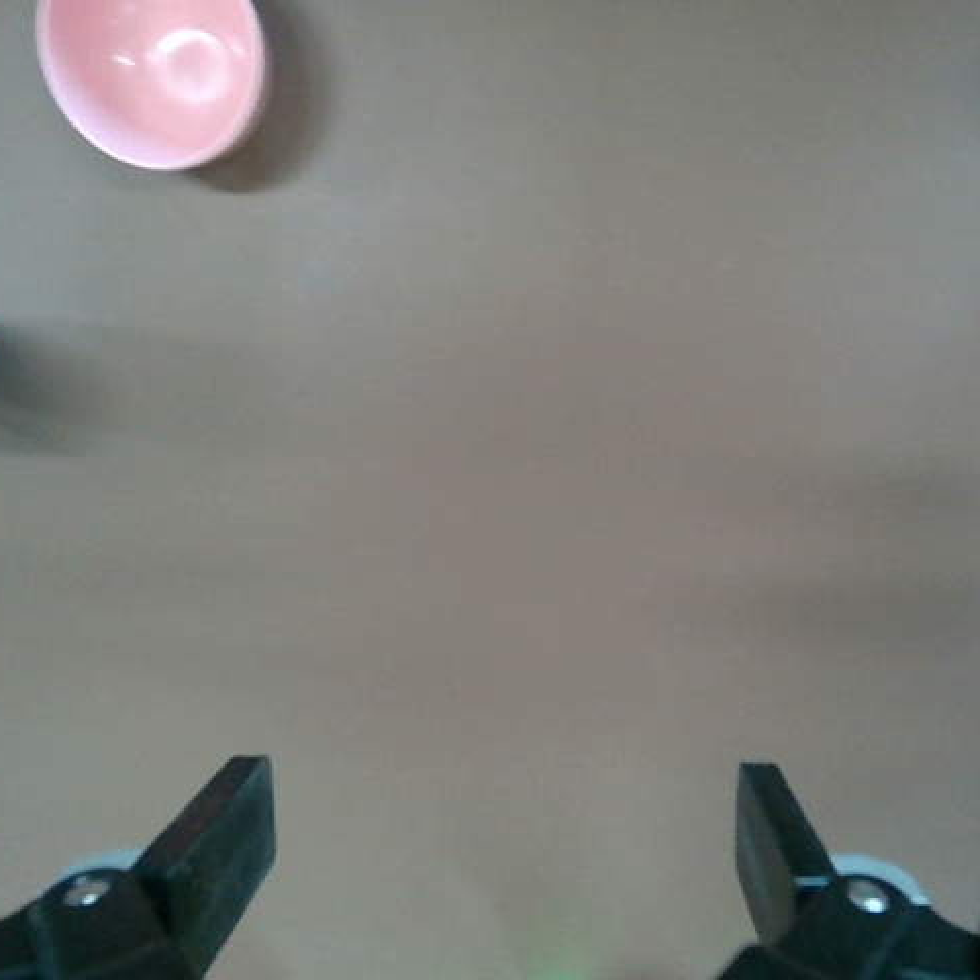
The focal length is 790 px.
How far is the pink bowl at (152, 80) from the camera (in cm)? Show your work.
Physical span ≈ 13.3 cm
Edges: (47, 85), (266, 85)
Apparent span = 266 − 47 = 219 px
Distance from the camera = focal length × physical span ÷ apparent span = 790 × 13.3 ÷ 219 = 48.0 cm
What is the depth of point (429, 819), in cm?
65.8
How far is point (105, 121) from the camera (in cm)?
49.4
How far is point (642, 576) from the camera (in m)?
0.592
